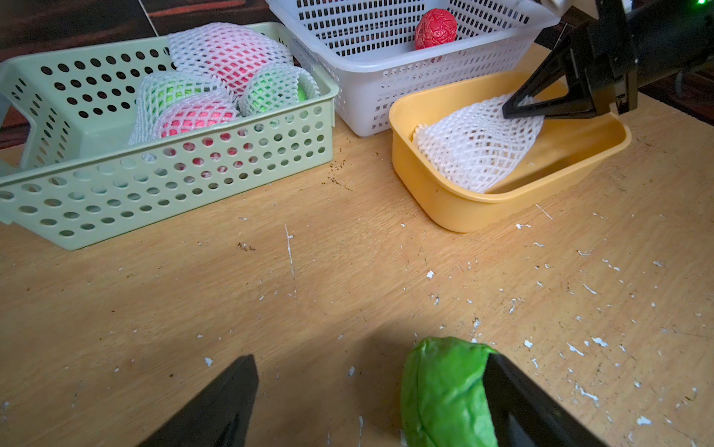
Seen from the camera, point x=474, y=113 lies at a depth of 11.0 in.
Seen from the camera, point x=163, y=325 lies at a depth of 7.8 in.
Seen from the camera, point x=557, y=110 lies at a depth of 9.3 in.
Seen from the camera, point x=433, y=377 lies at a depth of 5.2 in.
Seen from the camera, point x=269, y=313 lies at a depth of 8.1 in.
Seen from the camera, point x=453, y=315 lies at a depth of 8.4 in.
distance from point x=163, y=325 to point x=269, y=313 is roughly 3.2 in
